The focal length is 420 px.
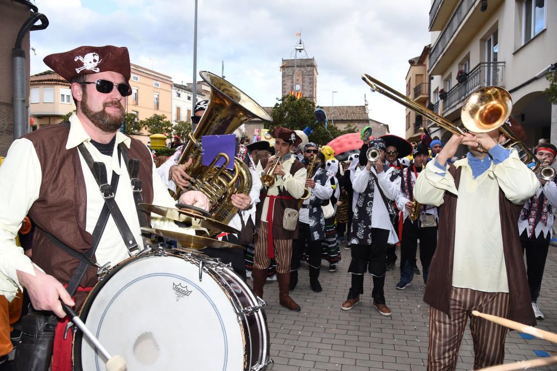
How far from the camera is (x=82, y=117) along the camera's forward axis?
230cm

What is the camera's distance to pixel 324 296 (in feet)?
19.5

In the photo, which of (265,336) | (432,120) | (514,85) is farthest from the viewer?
(514,85)

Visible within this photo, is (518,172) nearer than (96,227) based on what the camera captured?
No

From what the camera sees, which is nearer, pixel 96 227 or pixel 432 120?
pixel 96 227

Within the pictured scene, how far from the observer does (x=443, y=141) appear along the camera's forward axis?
23.6m

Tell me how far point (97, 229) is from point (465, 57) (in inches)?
843

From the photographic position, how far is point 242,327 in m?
1.76

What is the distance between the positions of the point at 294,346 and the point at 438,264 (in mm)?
2018

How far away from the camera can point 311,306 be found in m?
5.52

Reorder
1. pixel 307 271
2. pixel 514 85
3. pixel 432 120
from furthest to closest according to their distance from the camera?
pixel 514 85 → pixel 307 271 → pixel 432 120

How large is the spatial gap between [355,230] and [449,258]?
7.94 ft

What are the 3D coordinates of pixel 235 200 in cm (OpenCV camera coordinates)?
(-36, 13, 353)

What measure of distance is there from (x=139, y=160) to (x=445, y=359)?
2.37 meters

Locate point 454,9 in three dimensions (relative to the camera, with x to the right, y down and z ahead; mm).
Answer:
(9097, -9068, 21516)

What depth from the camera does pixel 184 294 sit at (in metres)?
1.83

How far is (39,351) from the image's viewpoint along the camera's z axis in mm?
2027

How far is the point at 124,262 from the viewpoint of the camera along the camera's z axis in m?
1.93

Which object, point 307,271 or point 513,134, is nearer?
point 513,134

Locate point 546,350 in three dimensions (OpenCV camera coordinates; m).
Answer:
(2.63, 1.62, 4.09)

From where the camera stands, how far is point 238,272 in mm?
3730

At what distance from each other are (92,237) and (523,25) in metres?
14.7

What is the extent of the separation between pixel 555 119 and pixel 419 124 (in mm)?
26791
